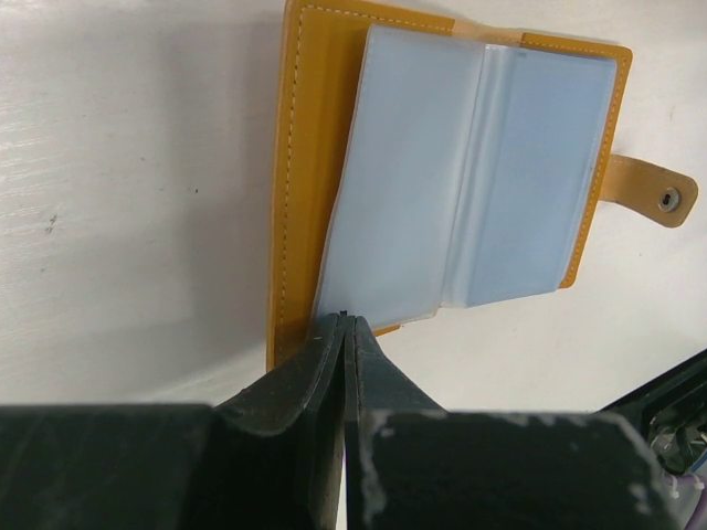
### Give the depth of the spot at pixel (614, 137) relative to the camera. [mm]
210 mm.

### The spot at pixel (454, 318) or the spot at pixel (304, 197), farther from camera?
The spot at pixel (454, 318).

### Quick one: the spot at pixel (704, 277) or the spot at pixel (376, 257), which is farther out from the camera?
The spot at pixel (704, 277).

